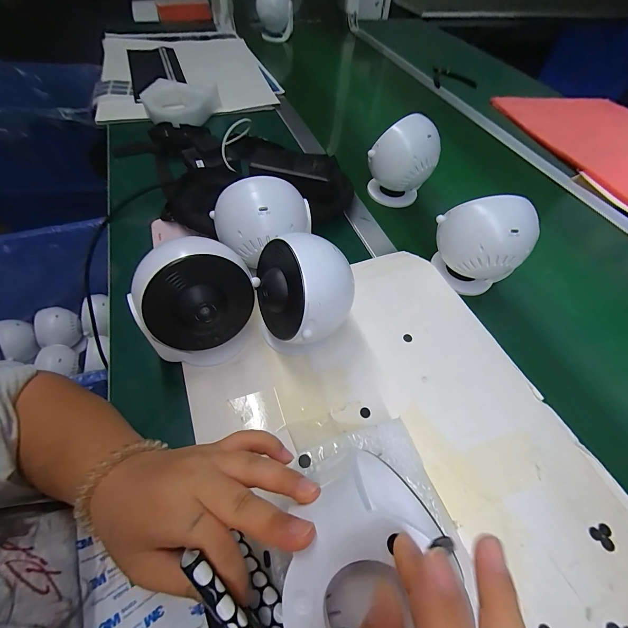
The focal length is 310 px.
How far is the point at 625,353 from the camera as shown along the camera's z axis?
95.0 cm

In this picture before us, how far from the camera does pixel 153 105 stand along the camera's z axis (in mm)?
608

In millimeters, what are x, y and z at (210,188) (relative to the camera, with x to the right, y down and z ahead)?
(-154, -186, 460)

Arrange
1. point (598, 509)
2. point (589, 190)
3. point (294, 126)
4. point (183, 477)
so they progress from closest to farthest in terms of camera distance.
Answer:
1. point (183, 477)
2. point (598, 509)
3. point (589, 190)
4. point (294, 126)

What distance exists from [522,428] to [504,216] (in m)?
0.222

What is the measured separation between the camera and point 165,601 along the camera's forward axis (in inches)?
8.89

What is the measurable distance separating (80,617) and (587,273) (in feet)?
4.411

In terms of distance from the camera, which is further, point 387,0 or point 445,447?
point 387,0

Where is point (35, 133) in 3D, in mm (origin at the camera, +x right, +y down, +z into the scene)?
(-991, -643, 1101)

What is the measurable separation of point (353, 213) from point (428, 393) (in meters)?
0.295

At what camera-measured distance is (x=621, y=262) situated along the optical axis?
93.0 centimetres

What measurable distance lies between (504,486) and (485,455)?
2.7 cm

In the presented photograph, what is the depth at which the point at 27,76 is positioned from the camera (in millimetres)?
1199

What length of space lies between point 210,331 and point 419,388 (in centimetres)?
22.6

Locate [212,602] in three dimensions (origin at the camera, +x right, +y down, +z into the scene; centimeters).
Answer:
(-4.8, 13.6, 14.6)

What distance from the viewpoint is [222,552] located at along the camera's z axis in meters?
0.158

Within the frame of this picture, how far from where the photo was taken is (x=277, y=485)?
17.5 cm

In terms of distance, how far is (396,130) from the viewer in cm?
44.3

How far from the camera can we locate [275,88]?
2.415 feet

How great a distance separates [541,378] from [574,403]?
0.116m

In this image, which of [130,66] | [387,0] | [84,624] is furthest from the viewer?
[387,0]

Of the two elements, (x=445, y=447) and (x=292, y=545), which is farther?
(x=445, y=447)

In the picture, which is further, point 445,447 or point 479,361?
point 479,361
